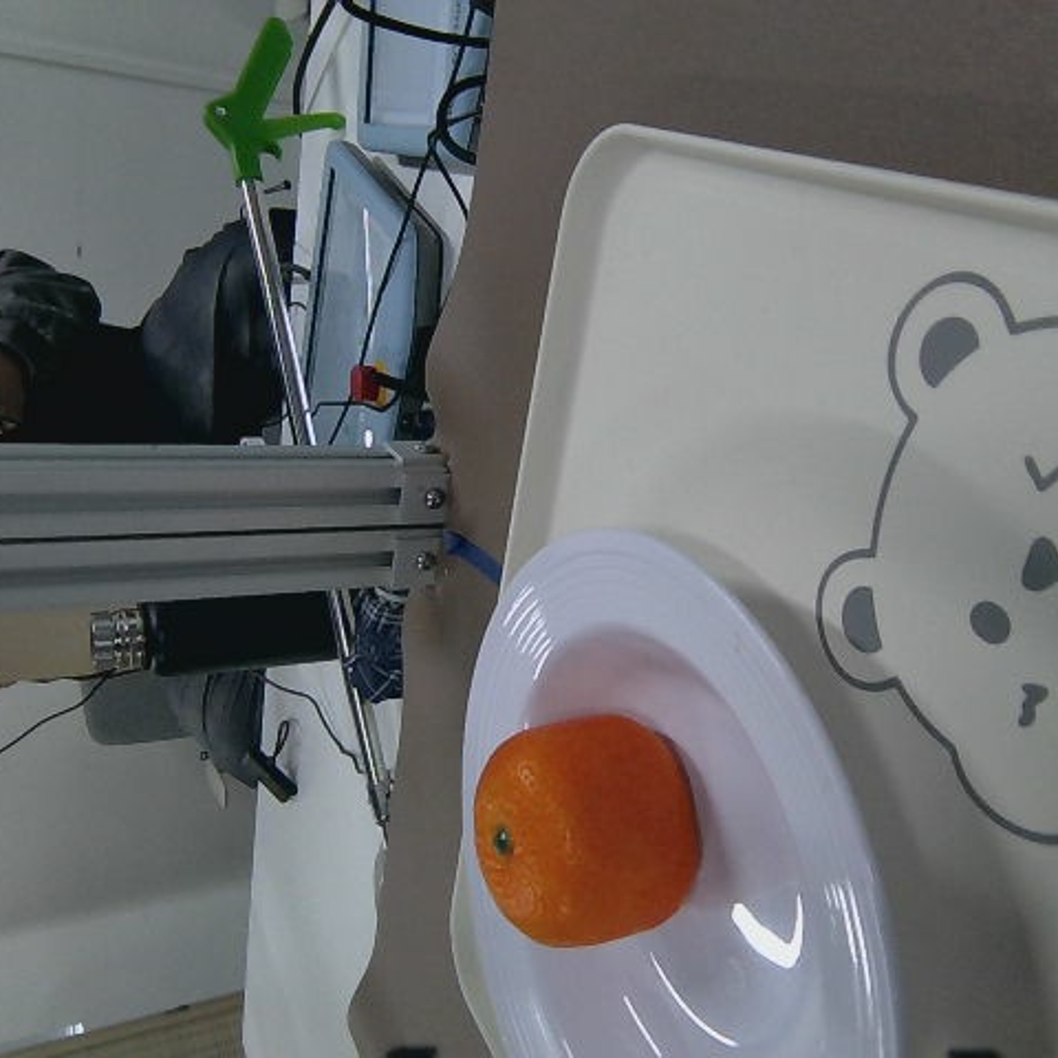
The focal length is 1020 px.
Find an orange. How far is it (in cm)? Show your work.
Position in the image: (585, 803)
Edges: (563, 721), (607, 939)
Size in the image = √((607 − 563)² + (939 − 721)²) = 222 px
Physical size ≈ 6.6 cm
Depth = focal length × physical size / size in the image = 1020 × 6.6 / 222 = 30.3 cm
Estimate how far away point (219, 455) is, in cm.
43.4
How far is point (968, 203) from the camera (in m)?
0.220
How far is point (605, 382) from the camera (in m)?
0.360
